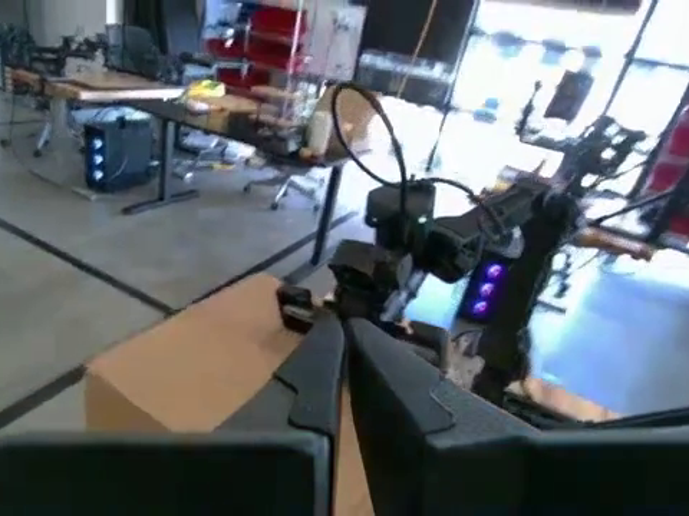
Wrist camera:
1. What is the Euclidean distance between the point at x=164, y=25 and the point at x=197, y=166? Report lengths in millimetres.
They're about 1200 millimetres apart.
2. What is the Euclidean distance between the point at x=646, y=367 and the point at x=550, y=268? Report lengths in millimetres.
They're about 2417 millimetres apart.
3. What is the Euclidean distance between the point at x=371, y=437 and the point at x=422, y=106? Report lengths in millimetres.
They're about 4295 millimetres apart.
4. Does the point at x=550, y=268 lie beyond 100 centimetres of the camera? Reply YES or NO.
NO
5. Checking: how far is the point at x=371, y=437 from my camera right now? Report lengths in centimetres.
That's 8.3 centimetres.
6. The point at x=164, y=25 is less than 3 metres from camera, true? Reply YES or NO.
NO
